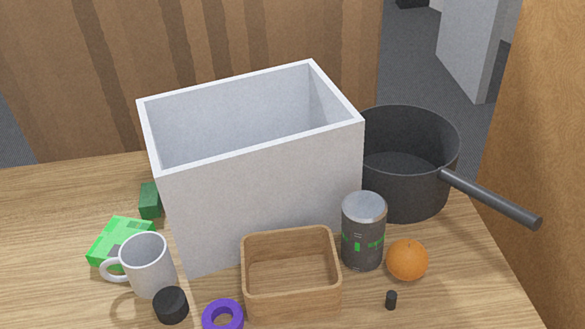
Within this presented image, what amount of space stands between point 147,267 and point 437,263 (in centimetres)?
44.2

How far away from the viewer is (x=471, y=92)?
104.35 inches

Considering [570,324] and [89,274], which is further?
[570,324]

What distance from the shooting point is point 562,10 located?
82.4 cm

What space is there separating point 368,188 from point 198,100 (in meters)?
0.315

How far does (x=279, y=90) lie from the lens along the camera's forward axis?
2.741 feet

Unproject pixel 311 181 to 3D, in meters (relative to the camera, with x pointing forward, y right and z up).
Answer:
(0.726, 0.029, -0.026)

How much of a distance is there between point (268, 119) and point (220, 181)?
9.28 inches

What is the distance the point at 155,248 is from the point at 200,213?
13.5cm

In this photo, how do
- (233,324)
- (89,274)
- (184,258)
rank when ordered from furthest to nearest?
(89,274)
(184,258)
(233,324)

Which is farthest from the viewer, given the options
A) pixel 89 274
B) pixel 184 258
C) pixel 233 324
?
pixel 89 274

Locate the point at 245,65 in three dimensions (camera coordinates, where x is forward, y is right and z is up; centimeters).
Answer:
(131.4, -12.9, 26.9)

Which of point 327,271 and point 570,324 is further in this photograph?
point 570,324

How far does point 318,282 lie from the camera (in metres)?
0.742

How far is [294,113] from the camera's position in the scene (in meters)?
0.879

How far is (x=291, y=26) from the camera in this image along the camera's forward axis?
1260mm

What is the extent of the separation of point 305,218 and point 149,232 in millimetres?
242

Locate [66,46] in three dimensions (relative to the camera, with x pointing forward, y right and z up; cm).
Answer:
(121.1, -56.7, 29.5)

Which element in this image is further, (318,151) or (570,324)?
(570,324)

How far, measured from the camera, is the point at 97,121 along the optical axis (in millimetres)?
1363

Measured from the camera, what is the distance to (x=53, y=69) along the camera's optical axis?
4.084 feet

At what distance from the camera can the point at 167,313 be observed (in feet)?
2.251

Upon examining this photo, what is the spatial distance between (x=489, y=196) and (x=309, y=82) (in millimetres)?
353
